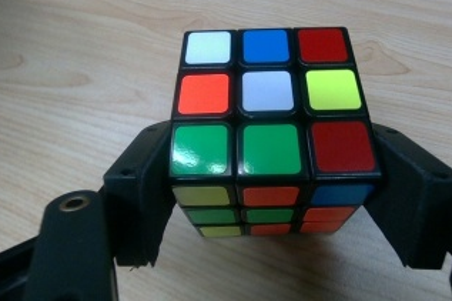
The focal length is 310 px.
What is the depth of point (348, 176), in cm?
7.4
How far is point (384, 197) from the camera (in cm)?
8.0
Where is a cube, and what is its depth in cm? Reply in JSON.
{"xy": [275, 169], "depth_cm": 7.5}
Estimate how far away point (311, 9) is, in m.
0.19
